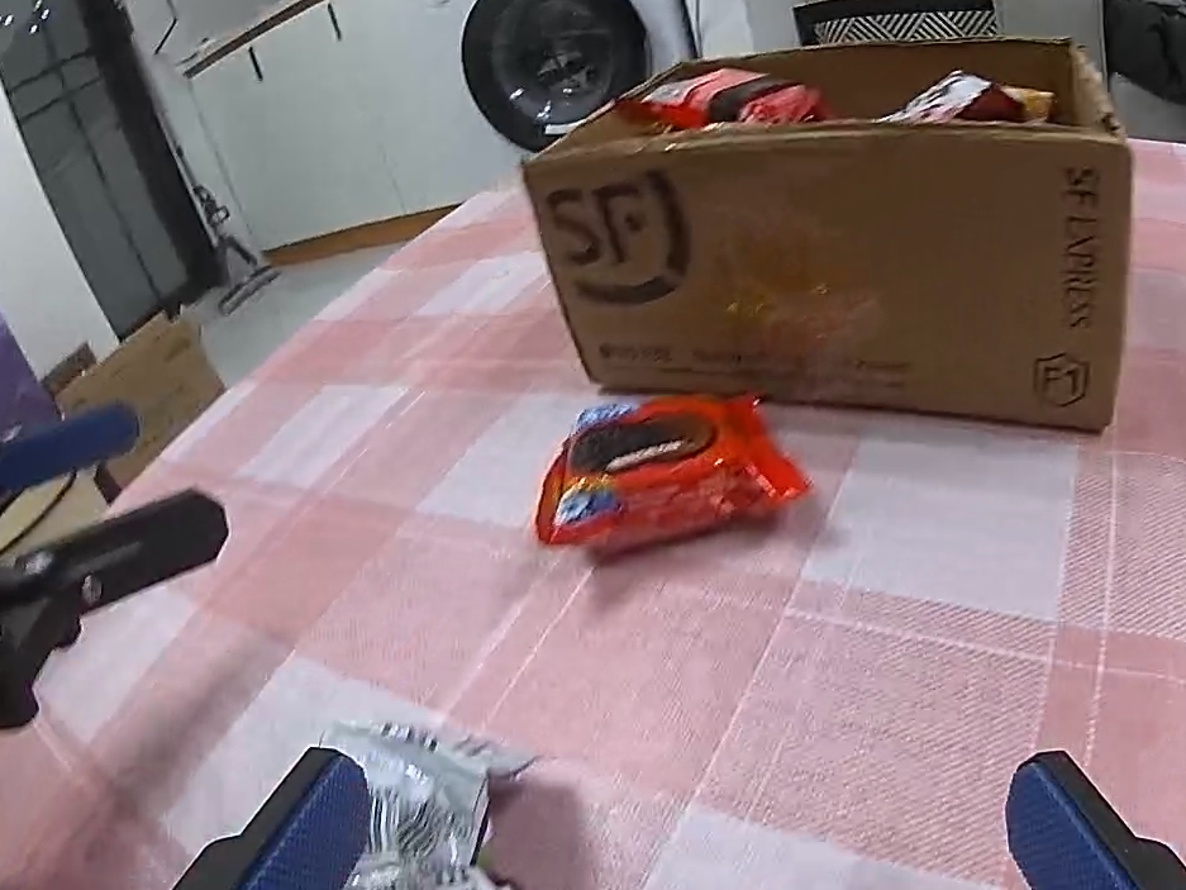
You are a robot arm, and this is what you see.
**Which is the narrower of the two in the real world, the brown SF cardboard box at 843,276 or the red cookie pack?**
The red cookie pack.

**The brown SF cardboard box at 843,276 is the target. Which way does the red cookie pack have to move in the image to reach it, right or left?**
Right.

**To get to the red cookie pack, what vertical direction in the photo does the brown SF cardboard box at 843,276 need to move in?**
Down.

